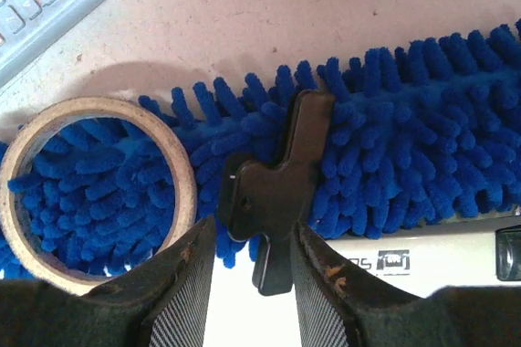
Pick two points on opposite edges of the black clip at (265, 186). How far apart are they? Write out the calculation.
Actual size ≈ 4.3 cm
Endpoints: (222, 176), (312, 198)
Size in the image = √((312 - 222)² + (198 - 176)²) = 93 px
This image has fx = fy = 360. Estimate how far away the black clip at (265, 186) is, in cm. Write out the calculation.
Distance = focal length · actual size / size in the image = 360 · 4.3 / 93 = 16.6 cm
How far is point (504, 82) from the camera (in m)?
0.173
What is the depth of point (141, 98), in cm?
17.5
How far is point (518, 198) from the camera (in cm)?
18.3
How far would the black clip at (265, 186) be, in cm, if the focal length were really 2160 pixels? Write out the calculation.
Distance = focal length · actual size / size in the image = 2160 · 4.3 / 93 = 99.9 cm
